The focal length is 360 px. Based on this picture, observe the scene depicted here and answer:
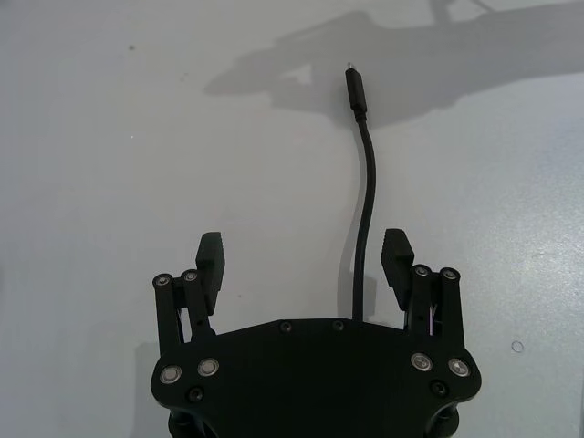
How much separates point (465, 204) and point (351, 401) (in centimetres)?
17.3

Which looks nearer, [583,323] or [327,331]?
[327,331]

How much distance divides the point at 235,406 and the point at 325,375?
0.084ft

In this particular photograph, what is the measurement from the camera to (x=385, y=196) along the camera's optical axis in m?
0.232

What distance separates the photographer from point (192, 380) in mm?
100

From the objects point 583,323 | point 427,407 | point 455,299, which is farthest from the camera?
point 583,323

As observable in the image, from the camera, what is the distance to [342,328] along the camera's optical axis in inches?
4.51

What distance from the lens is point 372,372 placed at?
0.330 ft

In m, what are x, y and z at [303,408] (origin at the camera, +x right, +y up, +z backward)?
(0.003, -0.048, -0.092)

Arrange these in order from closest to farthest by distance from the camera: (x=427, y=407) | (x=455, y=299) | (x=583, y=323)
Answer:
1. (x=427, y=407)
2. (x=455, y=299)
3. (x=583, y=323)

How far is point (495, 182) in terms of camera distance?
228 millimetres

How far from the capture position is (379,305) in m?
0.205

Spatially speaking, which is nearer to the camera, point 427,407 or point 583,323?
point 427,407

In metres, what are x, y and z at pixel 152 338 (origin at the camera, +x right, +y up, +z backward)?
(-0.082, -0.070, -0.213)

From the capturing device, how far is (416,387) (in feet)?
0.316

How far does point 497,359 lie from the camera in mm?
190

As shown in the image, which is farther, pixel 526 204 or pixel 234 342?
pixel 526 204

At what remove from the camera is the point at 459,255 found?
0.214 m

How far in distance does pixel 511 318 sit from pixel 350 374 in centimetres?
14.4

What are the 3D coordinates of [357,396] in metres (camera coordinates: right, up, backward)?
(0.018, -0.047, -0.095)

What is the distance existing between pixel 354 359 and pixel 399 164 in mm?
167

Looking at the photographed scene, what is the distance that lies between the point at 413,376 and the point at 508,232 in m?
0.157
